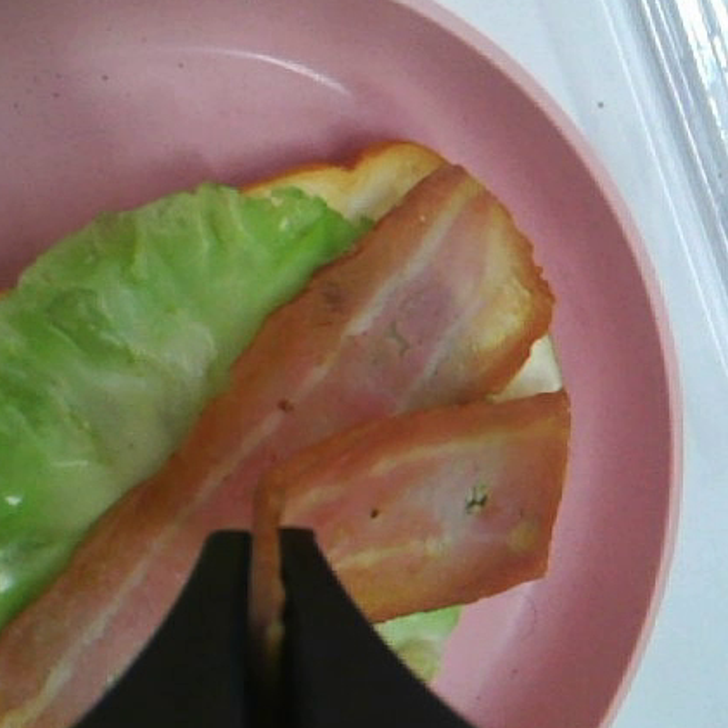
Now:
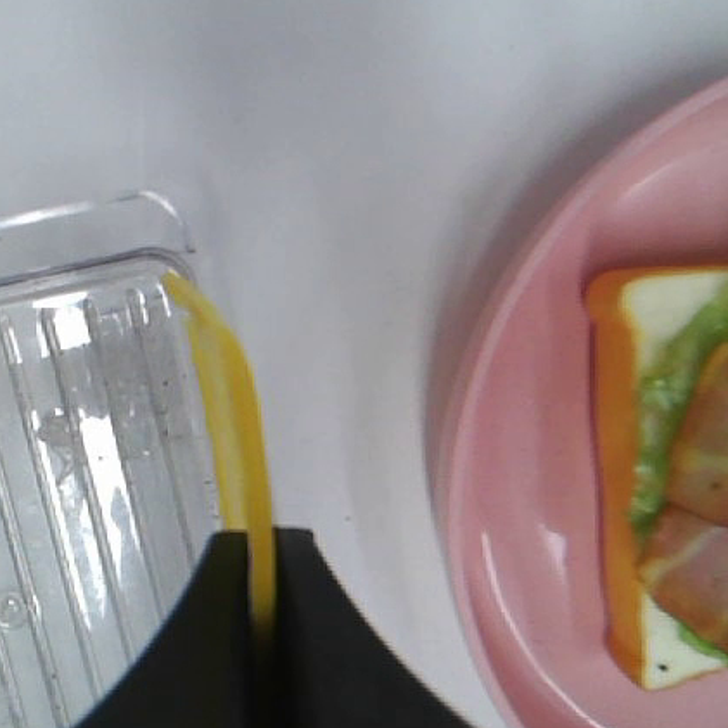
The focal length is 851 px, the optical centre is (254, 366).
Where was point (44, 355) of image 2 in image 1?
out of view
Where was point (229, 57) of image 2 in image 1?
out of view
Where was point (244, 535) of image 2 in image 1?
on the gripper
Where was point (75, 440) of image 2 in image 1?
out of view
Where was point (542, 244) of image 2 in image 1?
out of view
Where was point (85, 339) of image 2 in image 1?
out of view
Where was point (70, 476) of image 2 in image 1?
out of view
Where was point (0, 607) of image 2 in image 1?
out of view
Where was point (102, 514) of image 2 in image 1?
out of view
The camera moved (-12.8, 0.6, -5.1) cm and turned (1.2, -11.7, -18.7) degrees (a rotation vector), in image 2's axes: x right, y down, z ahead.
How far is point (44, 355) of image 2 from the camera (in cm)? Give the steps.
Match in image 1: out of view, so can't triangulate
Depth ≈ 22.1 cm
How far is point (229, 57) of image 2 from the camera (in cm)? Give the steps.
Match in image 1: out of view, so can't triangulate
Depth ≈ 21.2 cm
